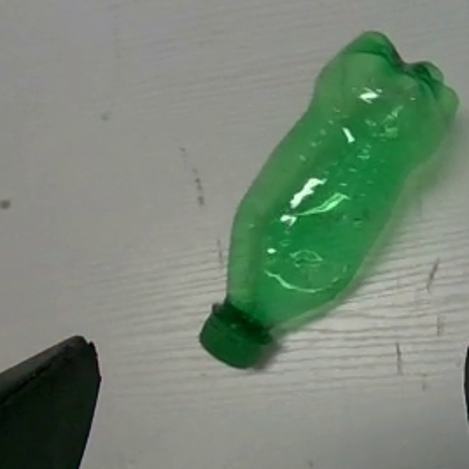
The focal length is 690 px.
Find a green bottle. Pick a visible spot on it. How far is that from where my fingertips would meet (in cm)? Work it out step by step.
Where the fingertips would meet: at (279, 356), depth ≈ 14.9 cm
Green bottle: at (317, 207), depth ≈ 29.9 cm
Ahead = object depth - fingertip depth = 29.9 - 14.9 = 15.0 cm
Right of the fingertips ≈ 1.0 cm
Down from the fingertips ≈ -4.8 cm
Straight-line distance = √(ahead² + right² + down²) = √(15.0² + 1.0² + (-4.8)²) = 15.8 cm
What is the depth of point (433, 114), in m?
0.29
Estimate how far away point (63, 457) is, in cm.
13.0
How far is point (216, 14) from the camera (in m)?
0.37
